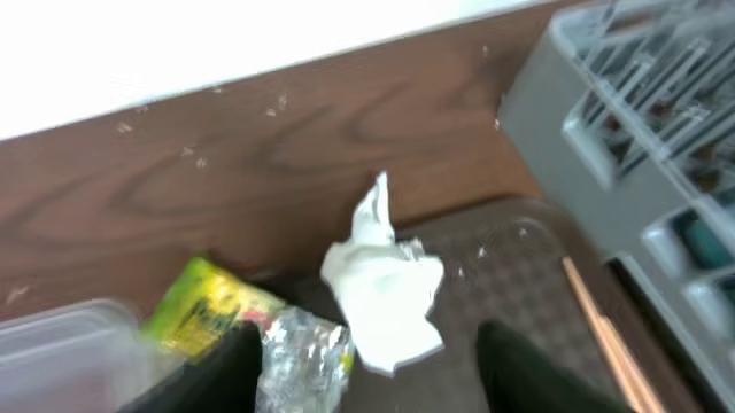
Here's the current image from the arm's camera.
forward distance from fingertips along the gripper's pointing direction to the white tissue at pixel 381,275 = 5.2 in
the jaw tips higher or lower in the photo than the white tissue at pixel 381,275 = lower
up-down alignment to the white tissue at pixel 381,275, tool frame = 3.1 in down
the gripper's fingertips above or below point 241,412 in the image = above
